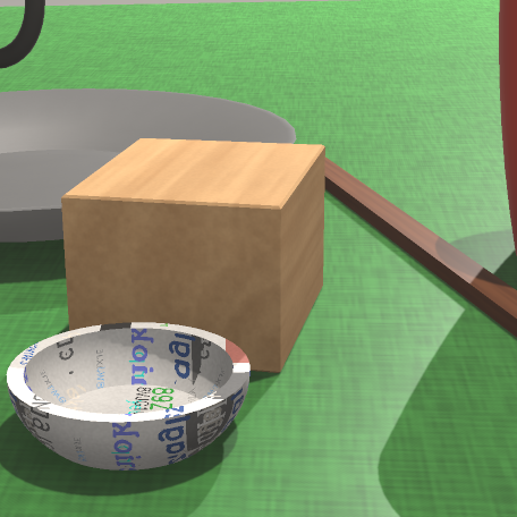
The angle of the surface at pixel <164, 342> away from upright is 10 deg.
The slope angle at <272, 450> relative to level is 0 deg.
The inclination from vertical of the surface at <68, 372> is 26 deg.
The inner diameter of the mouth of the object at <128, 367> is 0.044 m.
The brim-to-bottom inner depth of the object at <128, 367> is 0.012 m.
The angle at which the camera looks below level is 19 deg.
